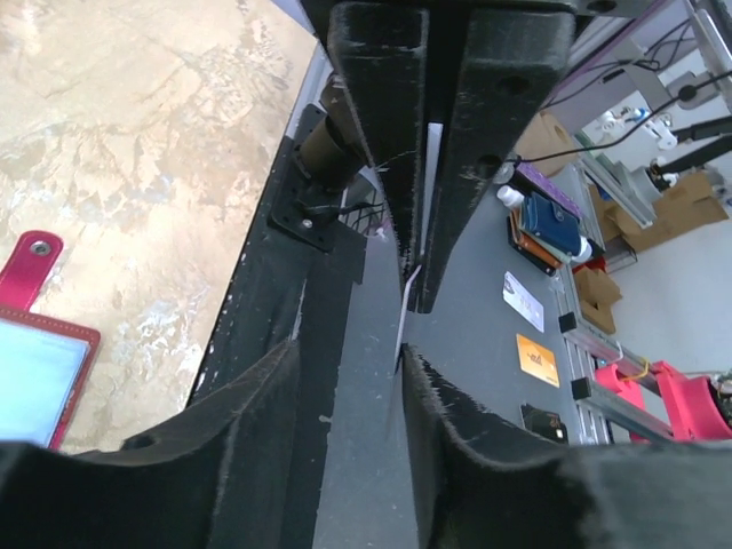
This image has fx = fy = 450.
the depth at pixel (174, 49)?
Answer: 44.0 centimeters.
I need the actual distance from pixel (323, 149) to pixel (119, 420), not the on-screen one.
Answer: 29.2 centimeters.
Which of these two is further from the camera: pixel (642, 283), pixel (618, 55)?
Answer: Pixel (642, 283).
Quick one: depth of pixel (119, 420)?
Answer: 27.2 centimeters.
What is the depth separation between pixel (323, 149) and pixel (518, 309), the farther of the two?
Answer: 20.2 centimeters.
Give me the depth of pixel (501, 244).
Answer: 70.0 centimeters.
